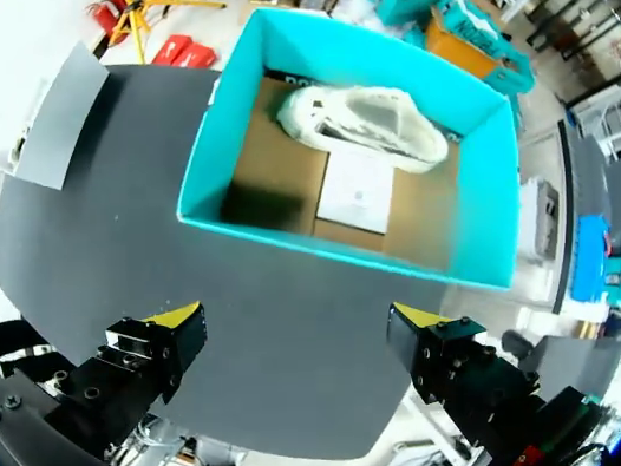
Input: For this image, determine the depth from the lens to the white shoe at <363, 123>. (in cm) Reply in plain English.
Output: The depth of the white shoe at <363, 123> is 29.2 cm.
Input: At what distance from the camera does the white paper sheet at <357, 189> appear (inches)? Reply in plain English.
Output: In this image, the depth of the white paper sheet at <357, 189> is roughly 15.1 in.
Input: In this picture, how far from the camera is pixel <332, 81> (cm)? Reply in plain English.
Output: Pixel <332, 81> has a depth from the camera of 34.6 cm.
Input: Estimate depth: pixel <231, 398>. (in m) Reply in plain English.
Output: Pixel <231, 398> sits 0.347 m from the camera.
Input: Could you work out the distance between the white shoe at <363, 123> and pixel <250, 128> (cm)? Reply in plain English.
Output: The direct distance between the white shoe at <363, 123> and pixel <250, 128> works out to 18.0 cm.
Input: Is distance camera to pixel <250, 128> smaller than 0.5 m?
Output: Yes
